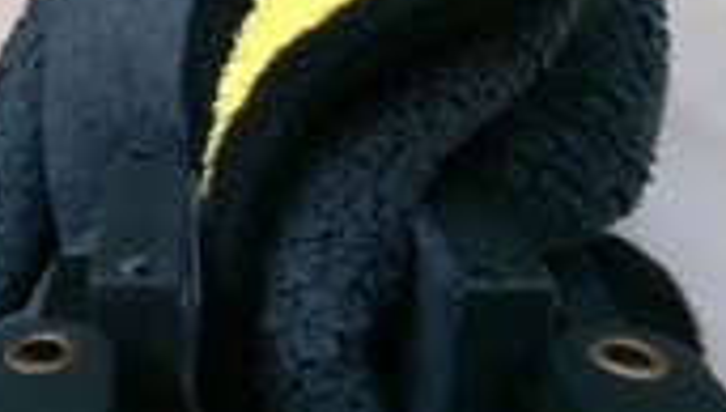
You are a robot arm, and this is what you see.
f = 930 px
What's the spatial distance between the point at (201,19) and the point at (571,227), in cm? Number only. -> 4.0
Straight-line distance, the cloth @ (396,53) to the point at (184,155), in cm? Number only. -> 2.3
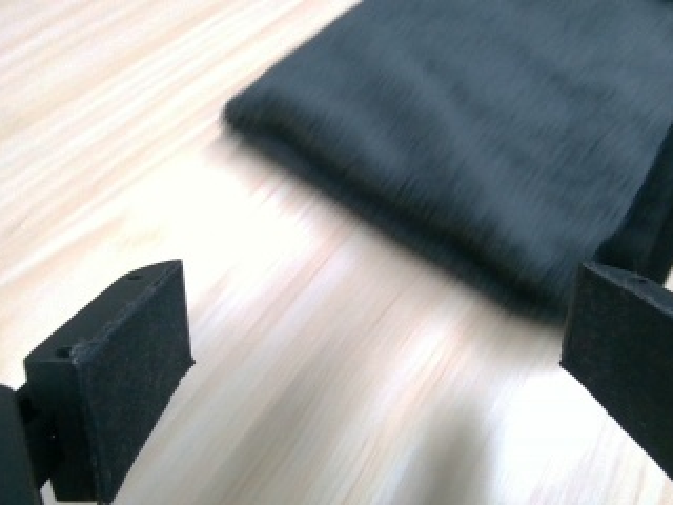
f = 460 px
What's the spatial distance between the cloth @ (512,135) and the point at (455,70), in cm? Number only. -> 3.8
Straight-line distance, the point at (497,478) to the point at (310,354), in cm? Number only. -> 6.0
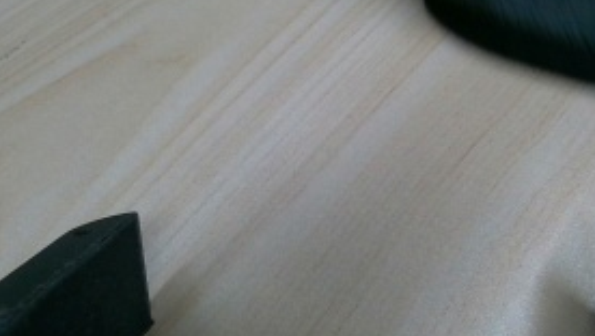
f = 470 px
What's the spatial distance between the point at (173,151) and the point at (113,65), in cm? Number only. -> 3.5
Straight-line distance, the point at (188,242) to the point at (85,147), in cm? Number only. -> 3.9
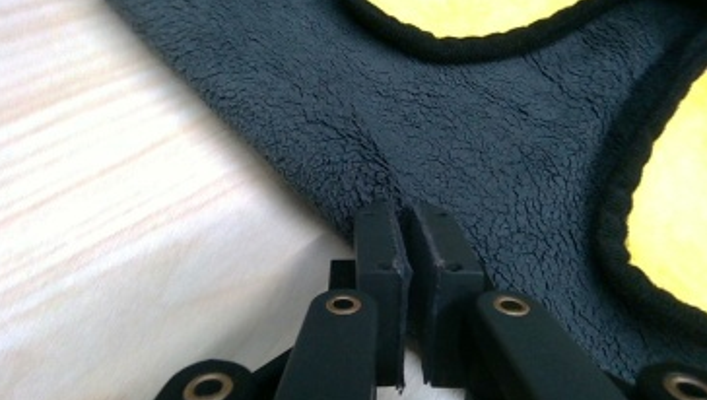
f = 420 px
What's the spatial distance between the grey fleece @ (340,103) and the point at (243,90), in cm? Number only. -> 2.7
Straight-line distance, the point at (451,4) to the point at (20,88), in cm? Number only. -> 14.8
